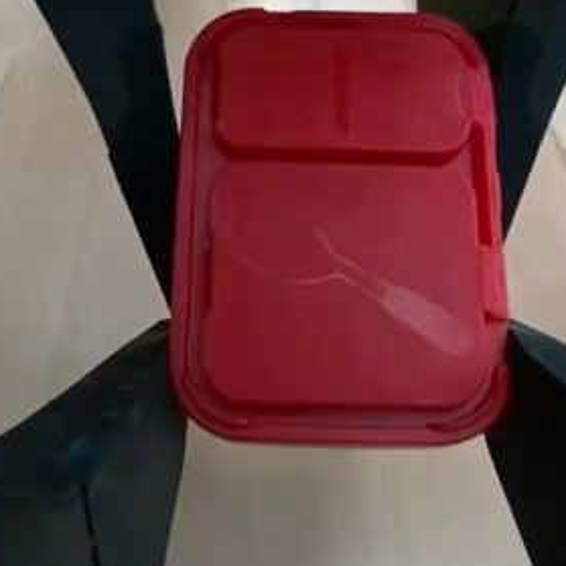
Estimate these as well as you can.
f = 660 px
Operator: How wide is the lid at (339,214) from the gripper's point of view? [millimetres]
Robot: 44 millimeters
